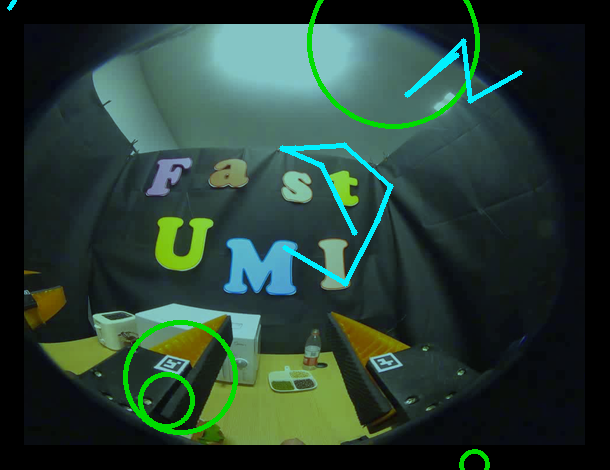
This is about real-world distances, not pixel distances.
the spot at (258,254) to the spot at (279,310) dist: 32.8cm
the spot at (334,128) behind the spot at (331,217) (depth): 103.0cm
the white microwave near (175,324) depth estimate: 41.2cm
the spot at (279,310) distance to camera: 82.3cm
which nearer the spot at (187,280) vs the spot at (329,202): The spot at (187,280)
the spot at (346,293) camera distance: 92.0cm
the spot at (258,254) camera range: 88.5cm
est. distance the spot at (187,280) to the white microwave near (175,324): 38.3cm
